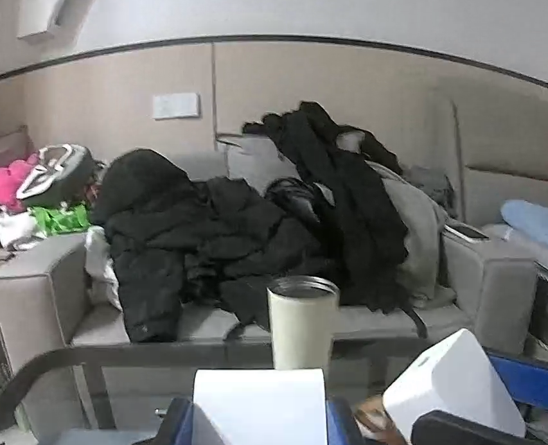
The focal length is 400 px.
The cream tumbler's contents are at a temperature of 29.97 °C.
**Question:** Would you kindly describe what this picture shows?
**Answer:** A living space with dark clothes piled on a grey sofa, and a cream tumbler and white objects in the foreground.

**Question:** Please compute the straight-line distance between the grey sofa at (392, 322) and the pale tumbler at (303, 322). (Unit: meters) Return JSON.
**Answer:** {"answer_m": 0.512}

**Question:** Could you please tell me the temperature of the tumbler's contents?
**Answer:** 29.97 °C

**Question:** Need depth of pixel (58, 399) from the camera. (Unit: meters) Return JSON.
**Answer:** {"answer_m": 0.451}

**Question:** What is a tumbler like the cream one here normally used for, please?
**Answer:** Holding drinks

**Question:** Which is further off, the pale tumbler at (303, 322) or pixel (318, 425)? Return JSON.
**Answer:** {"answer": "pale tumbler at (303, 322)"}

**Question:** Tell me if pixel (521, 189) is beyond 2 m from the camera. Return JSON.
**Answer:** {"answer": false}

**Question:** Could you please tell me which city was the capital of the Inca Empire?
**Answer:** Cusco

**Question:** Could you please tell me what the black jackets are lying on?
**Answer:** The sofa

